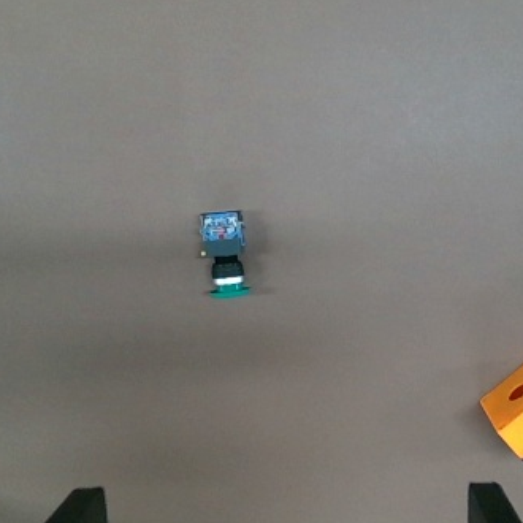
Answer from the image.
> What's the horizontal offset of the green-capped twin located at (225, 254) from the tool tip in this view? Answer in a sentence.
The horizontal offset in the image from the tool tip to the green-capped twin located at (225, 254) is 3.1 inches to the left.
